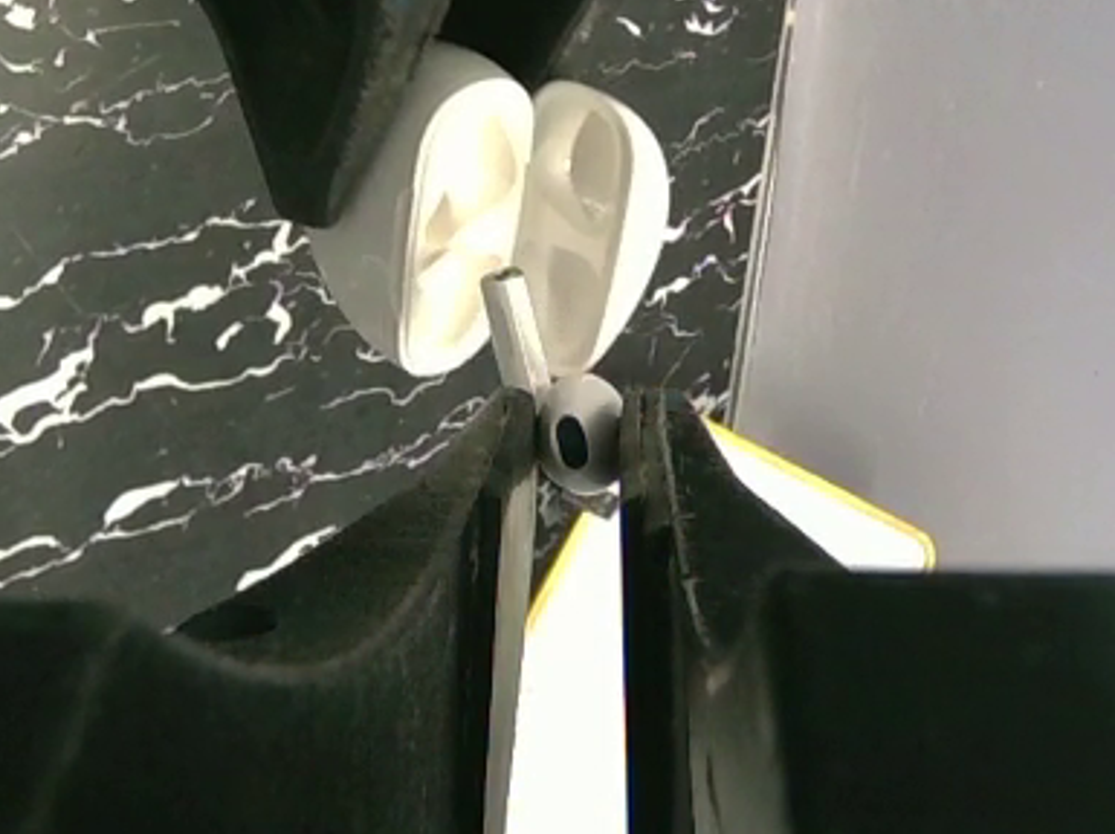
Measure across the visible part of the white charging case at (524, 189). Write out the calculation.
Actual size ~ 4.9 cm
Opposite edges: (404, 370), (590, 91)
Apparent size = sqrt((590 - 404)**2 + (370 - 91)**2) = 335 px
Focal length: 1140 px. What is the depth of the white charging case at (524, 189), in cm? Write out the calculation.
Depth = focal length * actual size / apparent size = 1140 * 4.9 / 335 = 16.7 cm
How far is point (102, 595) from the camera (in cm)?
39.4
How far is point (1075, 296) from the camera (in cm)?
58.1
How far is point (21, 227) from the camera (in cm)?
32.9
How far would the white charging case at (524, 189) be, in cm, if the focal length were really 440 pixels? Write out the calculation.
Depth = focal length * actual size / apparent size = 440 * 4.9 / 335 = 6.4 cm
